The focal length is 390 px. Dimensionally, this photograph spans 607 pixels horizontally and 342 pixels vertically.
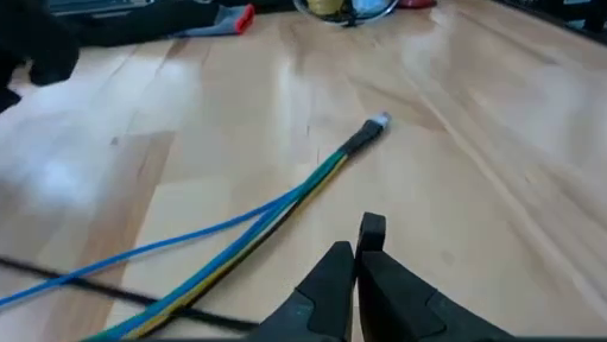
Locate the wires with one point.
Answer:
[250, 234]

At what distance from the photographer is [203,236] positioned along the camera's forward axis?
0.636ft

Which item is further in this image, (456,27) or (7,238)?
(456,27)

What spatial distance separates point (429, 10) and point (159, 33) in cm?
36.1

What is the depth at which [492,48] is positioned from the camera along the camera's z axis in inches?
15.03

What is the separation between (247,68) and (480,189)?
0.885 feet

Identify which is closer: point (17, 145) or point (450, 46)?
point (17, 145)

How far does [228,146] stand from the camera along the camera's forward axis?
10.49 inches

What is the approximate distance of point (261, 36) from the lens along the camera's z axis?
487mm

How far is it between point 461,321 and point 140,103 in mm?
339

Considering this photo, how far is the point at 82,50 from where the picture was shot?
0.51 meters

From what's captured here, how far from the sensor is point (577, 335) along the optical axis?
0.434 ft

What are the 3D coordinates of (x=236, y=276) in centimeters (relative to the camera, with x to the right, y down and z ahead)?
(-3.0, 4.7, 17.2)

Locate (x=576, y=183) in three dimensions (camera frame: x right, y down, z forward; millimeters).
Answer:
(146, 7, 198)

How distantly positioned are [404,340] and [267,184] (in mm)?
169

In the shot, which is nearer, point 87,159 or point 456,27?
point 87,159

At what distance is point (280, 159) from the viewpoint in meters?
0.25

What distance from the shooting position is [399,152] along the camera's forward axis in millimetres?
240
